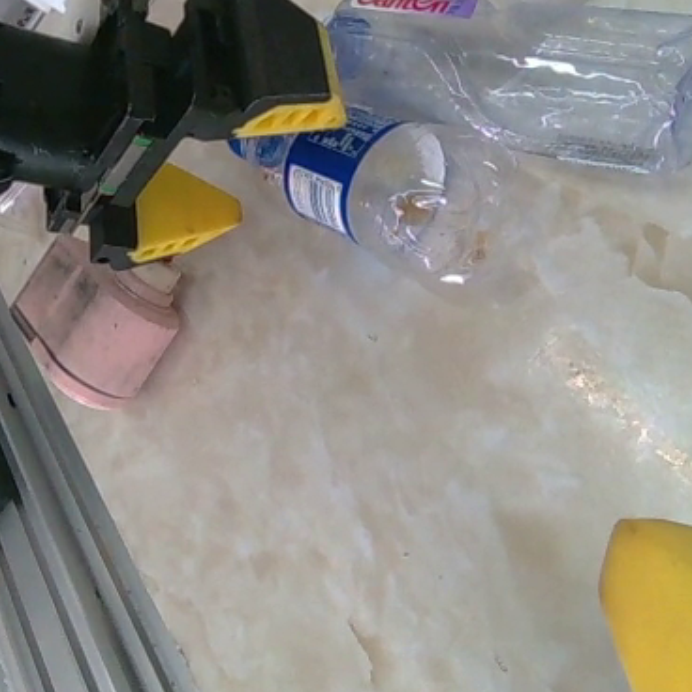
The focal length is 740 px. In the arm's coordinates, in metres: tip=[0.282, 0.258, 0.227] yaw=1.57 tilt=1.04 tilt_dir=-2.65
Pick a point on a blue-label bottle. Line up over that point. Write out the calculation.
Blue-label bottle: pixel (388, 187)
Where the gripper would land: (633, 582)
Gap right in the picture ≈ -0.047 m
Gap up in the picture ≈ 0.144 m
Picture right, in the arm's axes = (cos(yaw), sin(yaw)) = (cos(1.57), sin(1.57)) = (0.001, 1.000)
Picture up, in the arm's axes = (-sin(yaw), cos(yaw)) = (-1.000, 0.001)
Move = gap right × picture right + gap up × picture up = -0.047 × (0.001, 1.000) + 0.144 × (-1.000, 0.001) = (-0.144, -0.047) m
New position = tip + move = (0.282, 0.258) + (-0.144, -0.047) = (0.138, 0.211) m
Length of the move = √((-0.144)² + (-0.047)²) = 0.151 m
Already lined up (within 0.02 m)? 0.151 ≥ 0.02, so no
